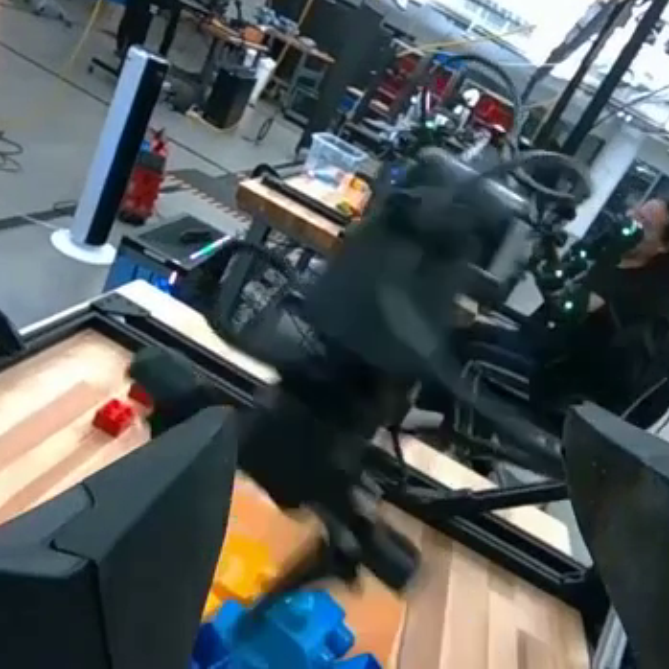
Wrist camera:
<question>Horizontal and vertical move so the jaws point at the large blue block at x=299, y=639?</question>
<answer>left 48 mm, down 320 mm</answer>
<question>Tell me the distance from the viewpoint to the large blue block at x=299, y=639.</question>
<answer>462 mm</answer>
